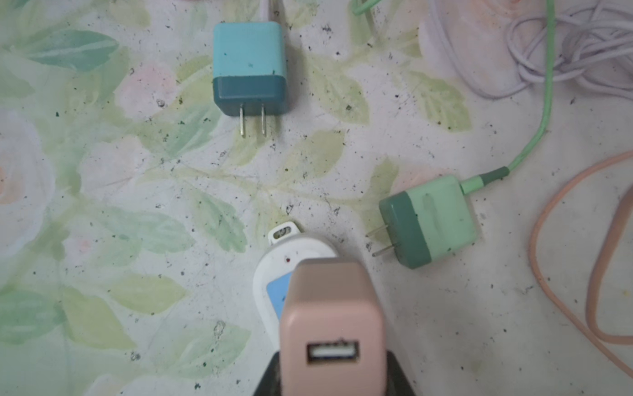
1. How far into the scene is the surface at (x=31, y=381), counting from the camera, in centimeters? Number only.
19.1
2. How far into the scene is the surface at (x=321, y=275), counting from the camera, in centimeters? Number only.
8.8
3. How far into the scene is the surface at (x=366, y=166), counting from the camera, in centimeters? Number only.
20.0
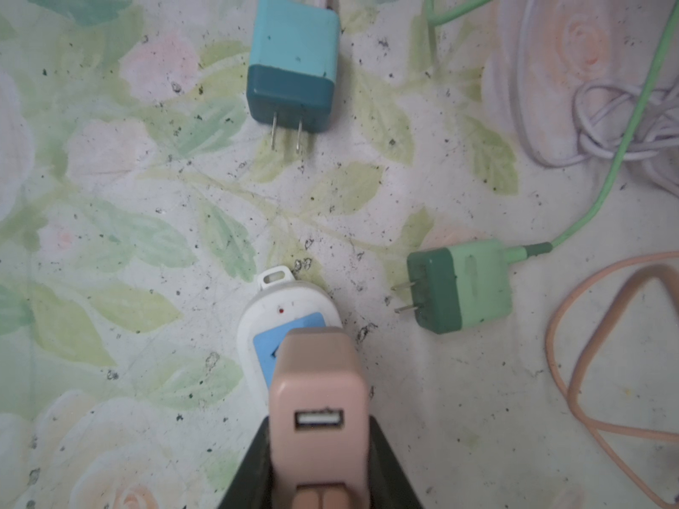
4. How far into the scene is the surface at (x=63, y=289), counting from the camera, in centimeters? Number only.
13.5
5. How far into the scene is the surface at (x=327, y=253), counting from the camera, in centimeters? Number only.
16.3
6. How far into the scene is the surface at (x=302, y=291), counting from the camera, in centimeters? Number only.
13.3
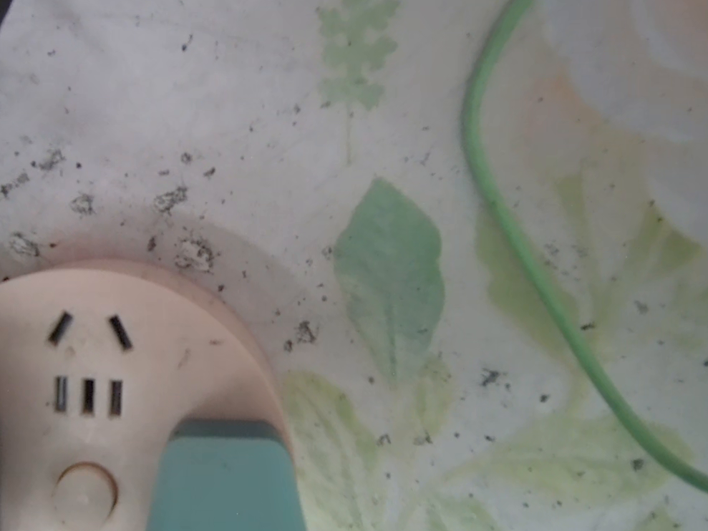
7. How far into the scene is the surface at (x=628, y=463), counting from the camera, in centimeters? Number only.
16.7
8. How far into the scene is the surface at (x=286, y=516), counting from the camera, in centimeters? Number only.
7.3
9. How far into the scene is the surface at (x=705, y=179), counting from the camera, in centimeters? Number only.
16.5
